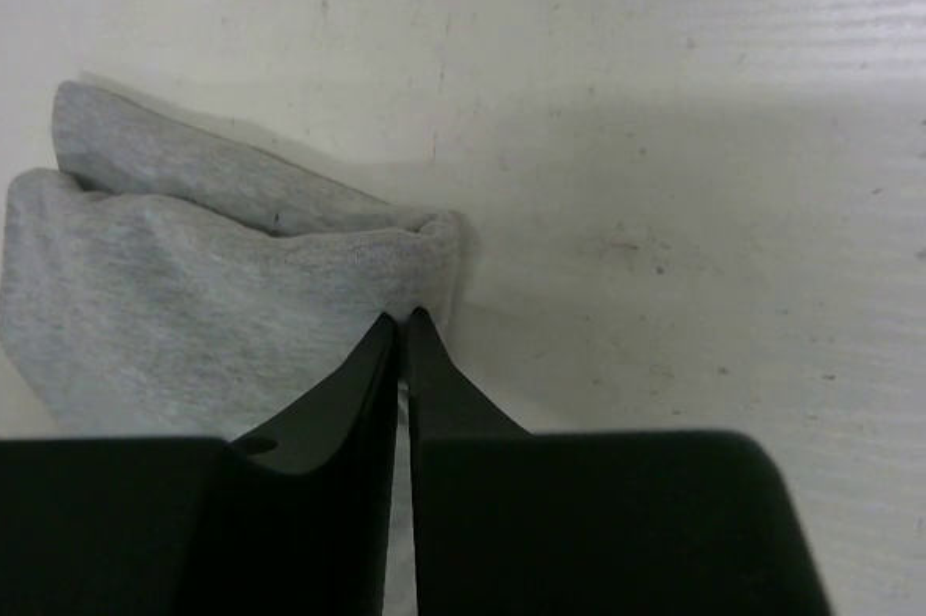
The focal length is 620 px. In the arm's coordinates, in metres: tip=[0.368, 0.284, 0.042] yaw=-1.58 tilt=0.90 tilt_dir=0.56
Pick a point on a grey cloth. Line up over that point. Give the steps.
Grey cloth: pixel (191, 278)
Going straight down, the gripper lands at: (446, 308)
Gap right in the picture ≈ -0.080 m
Gap up in the picture ≈ 0.002 m
Picture right, in the arm's axes = (cos(yaw), sin(yaw)) = (cos(-1.58), sin(-1.58)) = (-0.009, -1.000)
Picture up, in the arm's axes = (-sin(yaw), cos(yaw)) = (1.000, -0.009)
Move = gap right · picture right + gap up · picture up = -0.080 · (-0.009, -1.000) + 0.002 · (1.000, -0.009) = (0.003, 0.080) m
New position = tip + move = (0.368, 0.284) + (0.003, 0.080) = (0.371, 0.364) m
Length of the move = √(0.003² + 0.080²) = 0.080 m
Lined up to begin with (within 0.02 m)? 0.080 ≥ 0.02, so no
